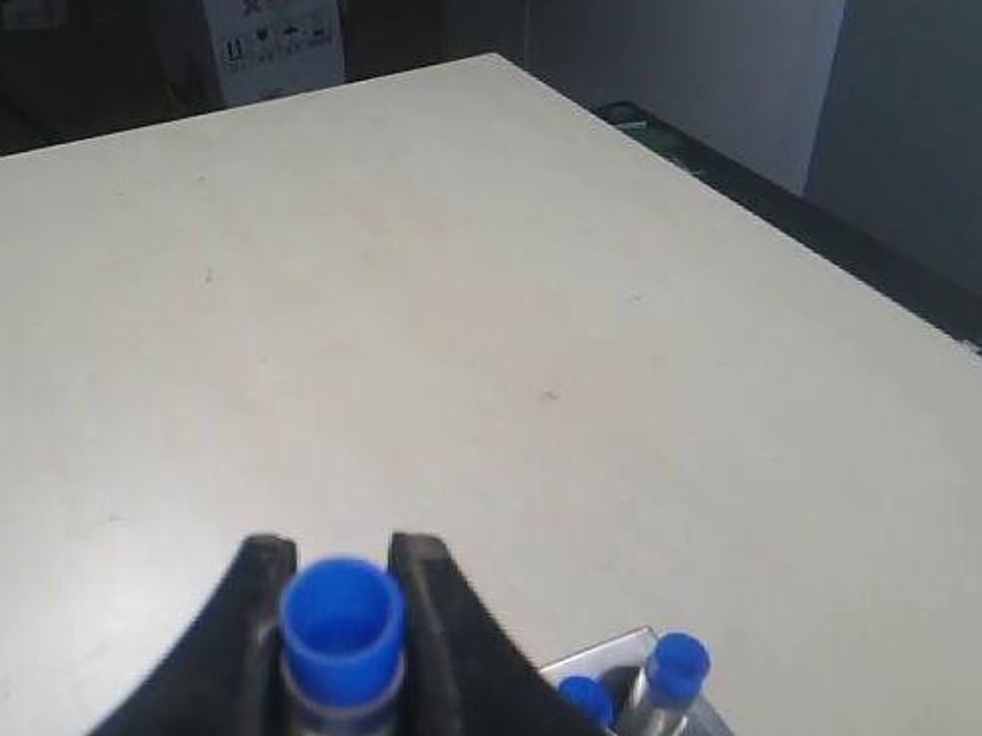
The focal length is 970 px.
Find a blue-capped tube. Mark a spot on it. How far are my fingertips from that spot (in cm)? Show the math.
Where the fingertips would meet: pixel (343, 604), depth ≈ 12.0 cm
Blue-capped tube: pixel (678, 663), depth ≈ 21.2 cm
Ahead = object depth - fingertip depth = 21.2 - 12.0 = 9.2 cm
Right of the fingertips ≈ 7.2 cm
Down from the fingertips ≈ 3.7 cm
Straight-line distance = √(ahead² + right² + down²) = √(9.2² + 7.2² + 3.7²) = 12.3 cm
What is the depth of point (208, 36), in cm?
150.2
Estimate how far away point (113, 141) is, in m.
0.734
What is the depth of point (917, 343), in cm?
48.4
